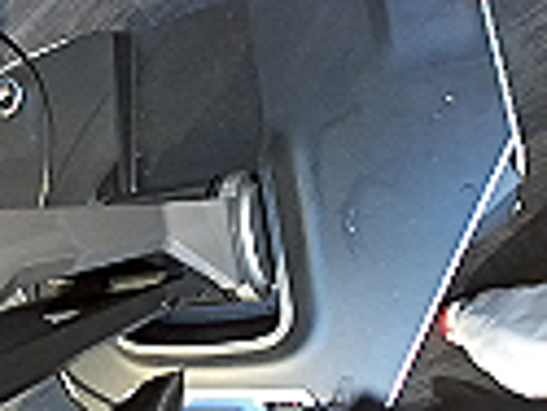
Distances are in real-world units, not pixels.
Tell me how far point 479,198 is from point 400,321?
0.131 meters

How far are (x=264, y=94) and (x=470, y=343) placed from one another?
1.387ft

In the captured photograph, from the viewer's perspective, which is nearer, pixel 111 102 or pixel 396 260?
pixel 396 260

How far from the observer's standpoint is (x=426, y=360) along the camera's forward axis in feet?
2.175

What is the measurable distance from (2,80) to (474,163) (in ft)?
1.992

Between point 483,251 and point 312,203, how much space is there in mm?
394

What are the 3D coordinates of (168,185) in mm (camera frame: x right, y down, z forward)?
(-128, -24, 458)

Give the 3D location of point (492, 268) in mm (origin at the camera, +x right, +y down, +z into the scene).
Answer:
(350, 102, 640)

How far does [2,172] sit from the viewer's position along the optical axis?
0.508 metres

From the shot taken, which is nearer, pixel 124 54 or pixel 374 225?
pixel 374 225

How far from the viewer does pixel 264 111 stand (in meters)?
0.430

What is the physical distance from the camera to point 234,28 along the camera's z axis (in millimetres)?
463

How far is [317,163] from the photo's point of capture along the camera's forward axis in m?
0.400

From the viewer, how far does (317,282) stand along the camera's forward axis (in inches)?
15.00

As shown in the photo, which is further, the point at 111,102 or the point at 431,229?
the point at 111,102

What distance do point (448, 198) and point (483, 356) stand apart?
247 mm

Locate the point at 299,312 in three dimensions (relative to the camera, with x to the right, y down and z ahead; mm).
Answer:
(25, 106, 379)

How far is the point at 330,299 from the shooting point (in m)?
0.375

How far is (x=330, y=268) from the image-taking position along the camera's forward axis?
0.380 metres

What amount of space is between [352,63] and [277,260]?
0.217m

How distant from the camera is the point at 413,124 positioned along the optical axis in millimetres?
380
